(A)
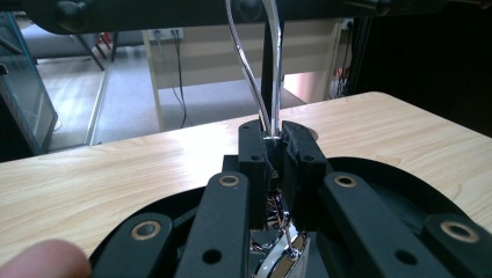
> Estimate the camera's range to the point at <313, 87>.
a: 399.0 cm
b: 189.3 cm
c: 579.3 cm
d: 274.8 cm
b
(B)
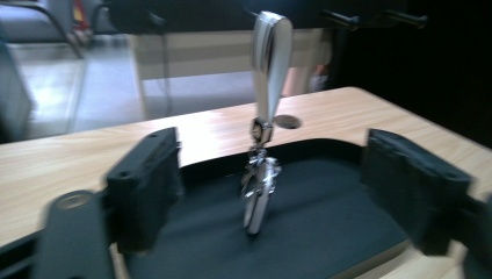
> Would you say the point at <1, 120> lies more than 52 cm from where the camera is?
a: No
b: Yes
b
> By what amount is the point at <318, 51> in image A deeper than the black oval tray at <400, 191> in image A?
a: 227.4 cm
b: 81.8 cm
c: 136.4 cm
c
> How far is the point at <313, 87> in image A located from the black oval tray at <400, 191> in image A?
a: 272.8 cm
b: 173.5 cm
b
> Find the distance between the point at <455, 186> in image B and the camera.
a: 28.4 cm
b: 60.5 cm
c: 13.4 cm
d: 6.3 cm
d
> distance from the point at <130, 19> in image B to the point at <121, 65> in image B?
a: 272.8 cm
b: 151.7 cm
a
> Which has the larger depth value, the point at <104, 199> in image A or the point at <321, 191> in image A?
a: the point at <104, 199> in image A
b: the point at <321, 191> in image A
a
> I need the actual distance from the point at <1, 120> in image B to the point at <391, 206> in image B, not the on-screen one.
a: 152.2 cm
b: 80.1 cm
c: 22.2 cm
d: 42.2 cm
a
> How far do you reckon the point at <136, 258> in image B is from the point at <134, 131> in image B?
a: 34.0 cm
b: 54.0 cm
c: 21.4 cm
c
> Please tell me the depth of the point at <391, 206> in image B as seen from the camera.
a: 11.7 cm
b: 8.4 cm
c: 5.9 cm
b
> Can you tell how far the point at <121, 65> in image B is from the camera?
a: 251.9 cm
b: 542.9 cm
a
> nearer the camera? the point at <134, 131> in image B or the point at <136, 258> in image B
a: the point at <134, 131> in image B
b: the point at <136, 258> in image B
b
